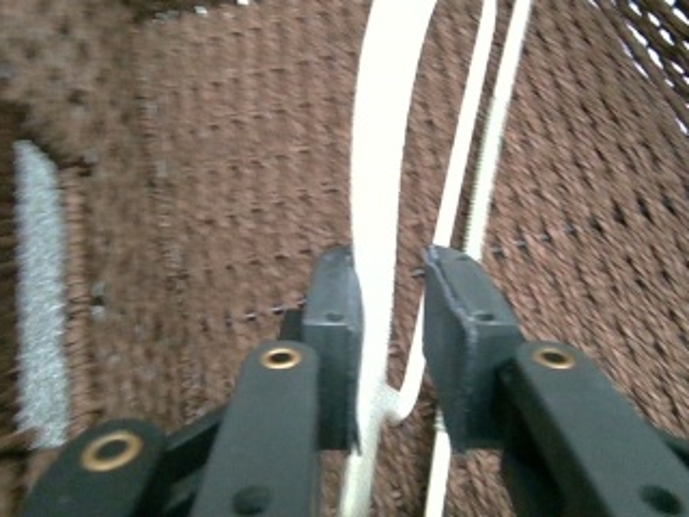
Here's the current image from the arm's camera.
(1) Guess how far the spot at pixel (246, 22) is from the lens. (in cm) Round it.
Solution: about 25 cm
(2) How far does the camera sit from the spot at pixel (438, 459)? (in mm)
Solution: about 176 mm
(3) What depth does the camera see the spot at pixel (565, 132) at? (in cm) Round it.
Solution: about 22 cm
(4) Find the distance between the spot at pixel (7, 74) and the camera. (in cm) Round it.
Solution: about 12 cm
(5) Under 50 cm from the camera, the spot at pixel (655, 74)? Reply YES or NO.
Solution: YES
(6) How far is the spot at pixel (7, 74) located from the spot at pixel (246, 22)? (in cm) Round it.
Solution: about 16 cm
